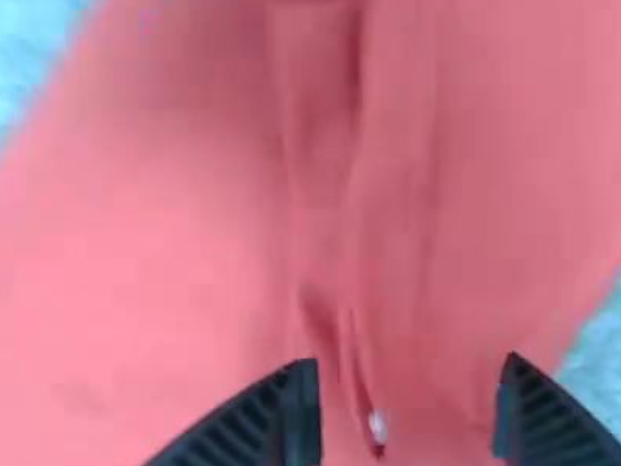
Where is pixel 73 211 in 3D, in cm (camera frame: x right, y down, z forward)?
(-5.9, -0.5, 18.1)

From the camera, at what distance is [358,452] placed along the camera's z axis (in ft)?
0.527

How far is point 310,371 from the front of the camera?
0.128 m

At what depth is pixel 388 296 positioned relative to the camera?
0.163 metres

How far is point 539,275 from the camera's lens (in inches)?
5.93

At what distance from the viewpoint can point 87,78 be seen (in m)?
0.174

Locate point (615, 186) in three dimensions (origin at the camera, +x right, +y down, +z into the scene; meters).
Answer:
(0.067, -0.010, 0.152)

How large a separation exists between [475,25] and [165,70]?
2.87 inches

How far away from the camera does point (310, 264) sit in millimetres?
171

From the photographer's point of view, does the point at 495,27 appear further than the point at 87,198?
No

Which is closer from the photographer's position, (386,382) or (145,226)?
(386,382)

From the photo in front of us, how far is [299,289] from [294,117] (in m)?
0.041

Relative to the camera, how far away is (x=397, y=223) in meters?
0.164

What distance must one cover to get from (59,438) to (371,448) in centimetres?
8.9

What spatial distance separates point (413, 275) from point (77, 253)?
0.282 feet

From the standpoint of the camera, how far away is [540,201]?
0.148 metres

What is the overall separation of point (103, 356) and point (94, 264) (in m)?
0.025

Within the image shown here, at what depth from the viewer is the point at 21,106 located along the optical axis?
0.585 ft

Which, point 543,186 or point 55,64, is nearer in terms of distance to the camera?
point 543,186

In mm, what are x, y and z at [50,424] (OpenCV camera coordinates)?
(-70, 52, 194)
